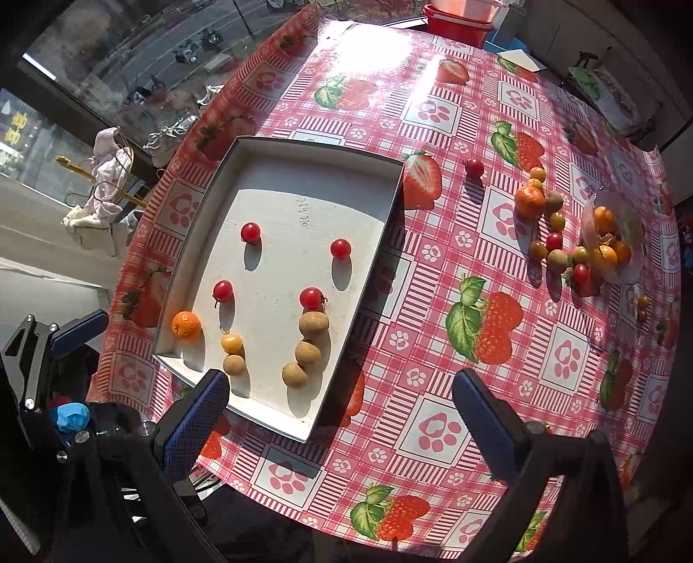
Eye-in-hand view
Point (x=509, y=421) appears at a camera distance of 6.7 cm.
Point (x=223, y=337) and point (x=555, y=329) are 37.0 cm apart.
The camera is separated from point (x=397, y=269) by 26.5 cm.
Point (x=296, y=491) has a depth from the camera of 24.8 cm.
